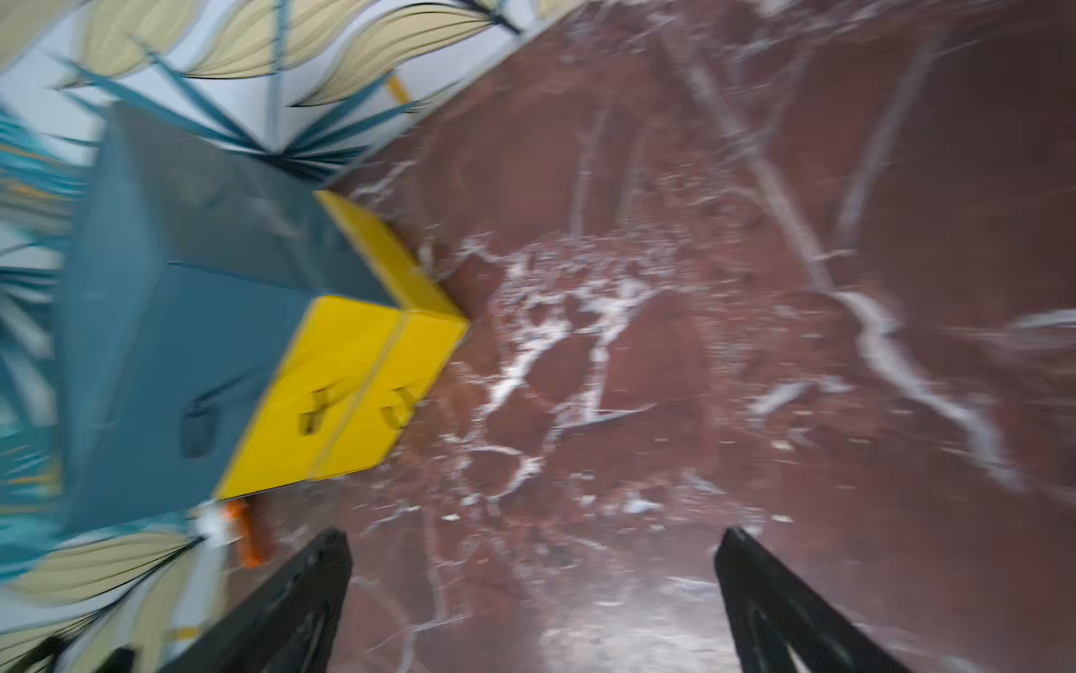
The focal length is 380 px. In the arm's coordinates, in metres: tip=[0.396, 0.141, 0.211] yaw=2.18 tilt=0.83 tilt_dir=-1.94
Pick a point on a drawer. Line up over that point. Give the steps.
Drawer: pixel (204, 291)
Spot straight below the gripper: (680, 461)
Offset right in the picture ≈ -0.180 m
Offset up in the picture ≈ 0.084 m
Picture right, in the arm's axes = (cos(yaw), sin(yaw)) = (cos(2.18), sin(2.18)) = (-0.572, 0.820)
Picture up, in the arm's axes = (-sin(yaw), cos(yaw)) = (-0.820, -0.572)
Move = offset right × picture right + offset up × picture up = -0.180 × (-0.572, 0.820) + 0.084 × (-0.820, -0.572) = (0.034, -0.196) m
Target = tip + move = (0.396, 0.141) + (0.034, -0.196) = (0.430, -0.055) m
Distance to move = √(0.034² + (-0.196)²) = 0.199 m
Already lined up (within 0.02 m)? 0.199 ≥ 0.02, so no
